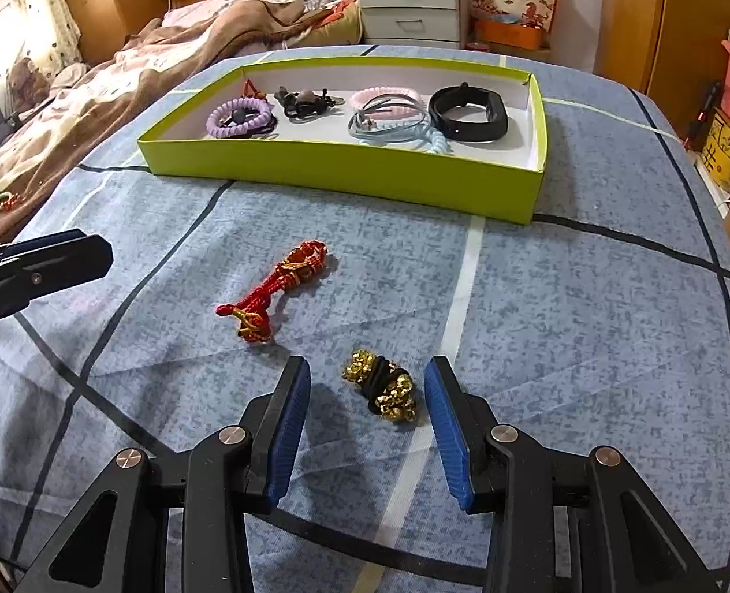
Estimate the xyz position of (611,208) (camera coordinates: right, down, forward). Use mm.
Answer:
(140, -48, 162)

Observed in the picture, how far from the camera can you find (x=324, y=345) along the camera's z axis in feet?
0.451

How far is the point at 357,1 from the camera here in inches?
41.92

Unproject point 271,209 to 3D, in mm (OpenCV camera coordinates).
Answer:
(-51, -47, 185)

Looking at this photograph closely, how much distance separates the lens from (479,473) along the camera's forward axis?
7.1 cm

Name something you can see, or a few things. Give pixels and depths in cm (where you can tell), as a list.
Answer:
- red cord bracelet [275,288]
- black-and-gold bead bracelet [382,392]
- lime-green tray [345,167]: 17.2 cm

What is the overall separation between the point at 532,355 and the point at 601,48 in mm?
1681

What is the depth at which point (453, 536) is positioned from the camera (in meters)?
0.091

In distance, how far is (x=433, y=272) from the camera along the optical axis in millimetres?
152

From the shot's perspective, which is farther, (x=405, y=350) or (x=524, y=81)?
(x=524, y=81)

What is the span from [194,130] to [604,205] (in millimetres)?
315

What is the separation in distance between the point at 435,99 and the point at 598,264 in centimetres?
15.5

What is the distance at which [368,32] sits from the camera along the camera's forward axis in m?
1.101

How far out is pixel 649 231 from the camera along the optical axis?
14.9cm

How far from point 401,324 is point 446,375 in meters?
0.037

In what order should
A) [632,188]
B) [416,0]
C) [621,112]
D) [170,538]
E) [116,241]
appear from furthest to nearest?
[416,0] > [621,112] > [116,241] > [632,188] > [170,538]

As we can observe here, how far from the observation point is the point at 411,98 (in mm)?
238
